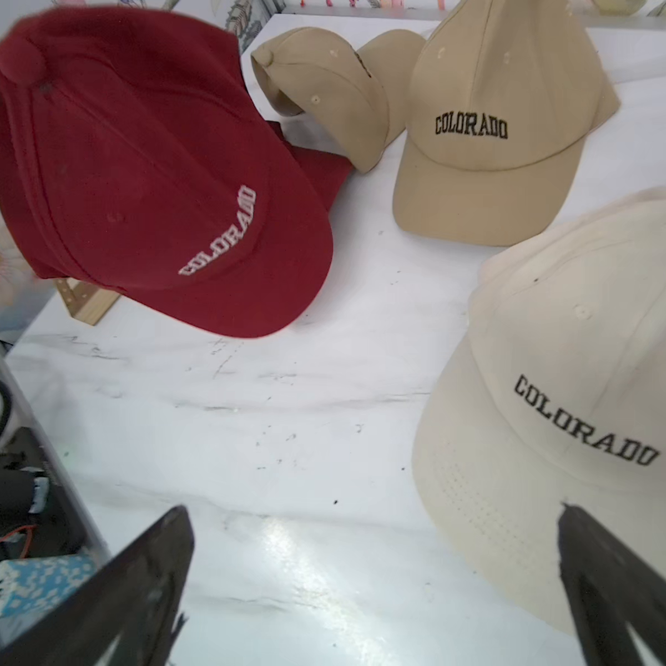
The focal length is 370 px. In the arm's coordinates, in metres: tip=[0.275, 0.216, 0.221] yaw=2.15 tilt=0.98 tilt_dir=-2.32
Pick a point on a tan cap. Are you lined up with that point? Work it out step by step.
Tan cap: at (509, 95)
Spot straight below the gripper: (463, 528)
Gap right in the image ~ 0.075 m
Gap up in the image ~ 0.313 m
Image right, in the arm's axes = (cos(yaw), sin(yaw)) = (cos(2.15), sin(2.15)) = (-0.547, 0.837)
Image up, in the arm's axes = (-sin(yaw), cos(yaw)) = (-0.837, -0.547)
Move = gap right * image right + gap up * image up = 0.075 * (-0.547, 0.837) + 0.313 * (-0.837, -0.547) = (-0.303, -0.108) m
Target = tip + move = (0.275, 0.216) + (-0.303, -0.108) = (-0.028, 0.108) m
Length of the move = sqrt((-0.303)**2 + (-0.108)**2) = 0.322 m
Lined up (within 0.02 m)? 0.322 >= 0.02, so no
